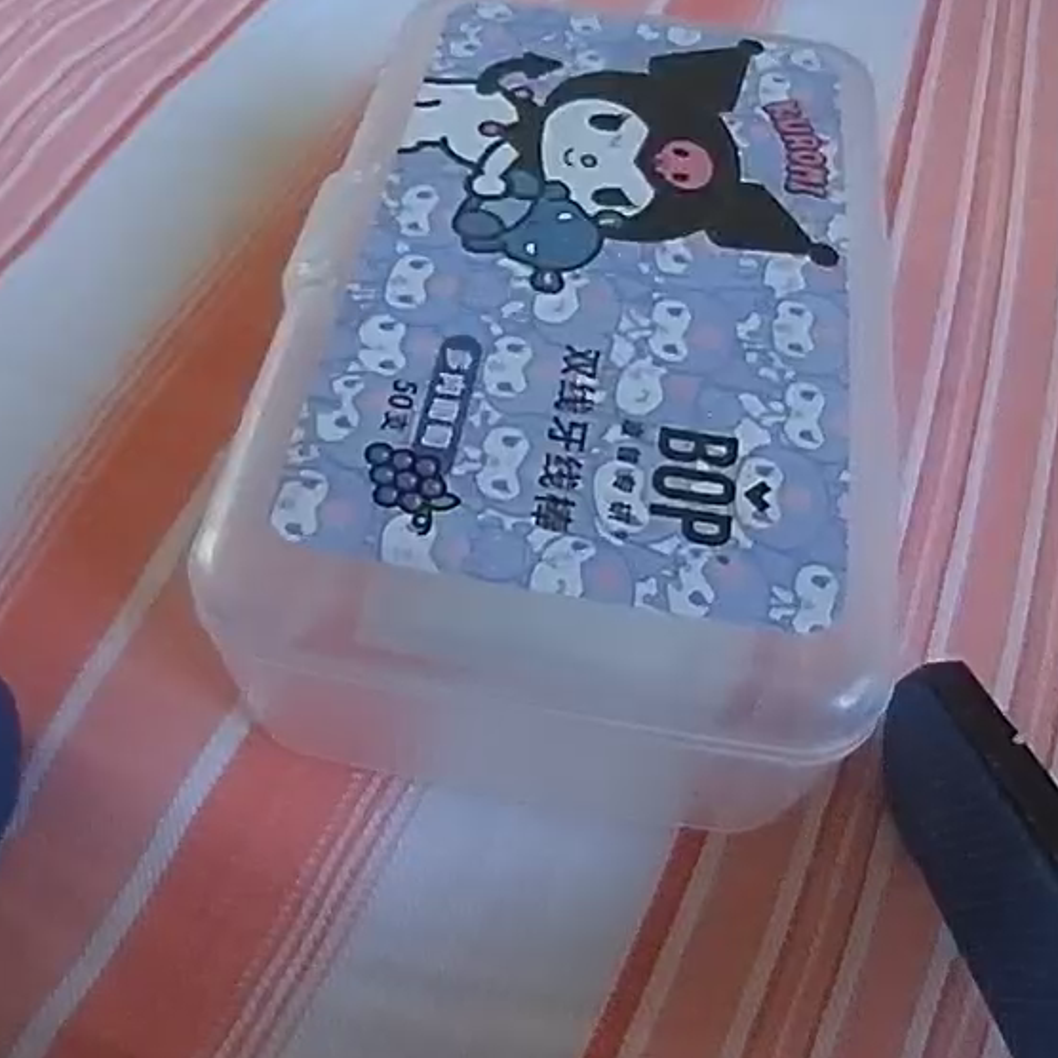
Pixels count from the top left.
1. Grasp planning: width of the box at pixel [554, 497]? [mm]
57 mm
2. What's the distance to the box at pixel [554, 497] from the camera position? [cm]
9.5 cm
